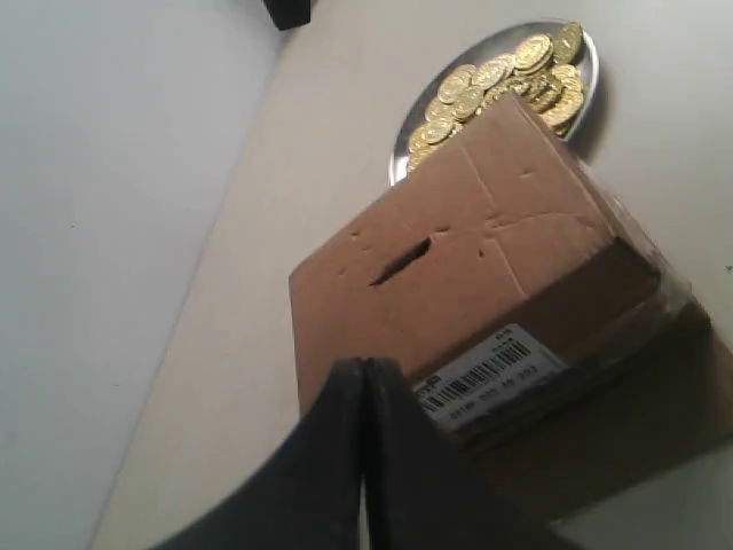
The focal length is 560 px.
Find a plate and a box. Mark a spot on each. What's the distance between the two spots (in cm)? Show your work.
Plate: at (507, 39), depth ≈ 51.9 cm
Box: at (489, 274), depth ≈ 27.1 cm
Difference in the image plane ≈ 21.6 cm
Depth difference = 51.9 - 27.1 = 24.8 cm
Distance = √(difference in the image plane² + depth difference²) = √(21.6² + 24.8²) = 32.9 cm
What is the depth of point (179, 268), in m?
0.764
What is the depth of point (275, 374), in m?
0.539
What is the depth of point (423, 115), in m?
0.561
